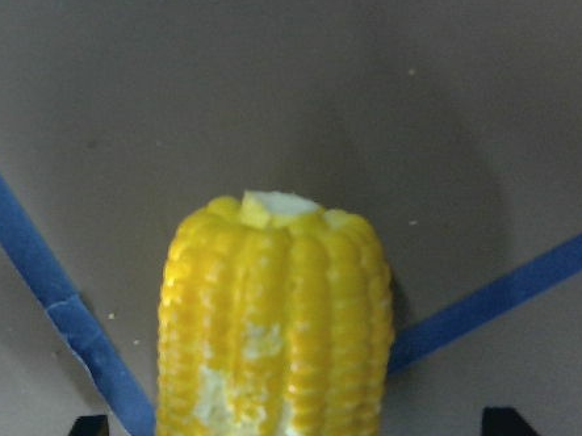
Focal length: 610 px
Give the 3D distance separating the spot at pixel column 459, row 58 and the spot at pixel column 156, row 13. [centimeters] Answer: 8
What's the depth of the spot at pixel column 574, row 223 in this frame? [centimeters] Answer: 17
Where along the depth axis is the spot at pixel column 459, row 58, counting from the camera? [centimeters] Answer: 16
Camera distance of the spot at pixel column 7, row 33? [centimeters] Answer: 14
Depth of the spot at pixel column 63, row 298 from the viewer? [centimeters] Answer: 16
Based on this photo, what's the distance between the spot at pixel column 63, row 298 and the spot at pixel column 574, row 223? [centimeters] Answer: 14
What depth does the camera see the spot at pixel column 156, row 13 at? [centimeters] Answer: 15
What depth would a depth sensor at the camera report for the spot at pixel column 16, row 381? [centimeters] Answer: 16
